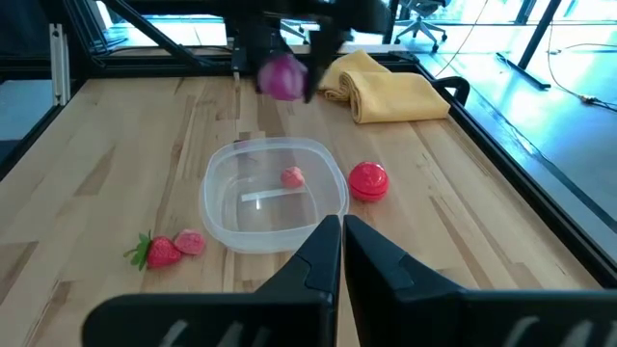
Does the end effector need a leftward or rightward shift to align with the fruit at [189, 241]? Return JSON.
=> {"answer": "left"}
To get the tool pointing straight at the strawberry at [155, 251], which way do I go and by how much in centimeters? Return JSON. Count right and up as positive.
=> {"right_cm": -18.1, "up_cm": -13.8}
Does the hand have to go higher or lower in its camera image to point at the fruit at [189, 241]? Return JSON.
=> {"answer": "down"}
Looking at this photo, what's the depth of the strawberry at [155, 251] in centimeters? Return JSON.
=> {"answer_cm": 33.4}
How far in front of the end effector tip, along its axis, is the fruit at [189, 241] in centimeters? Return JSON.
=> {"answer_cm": 20.9}
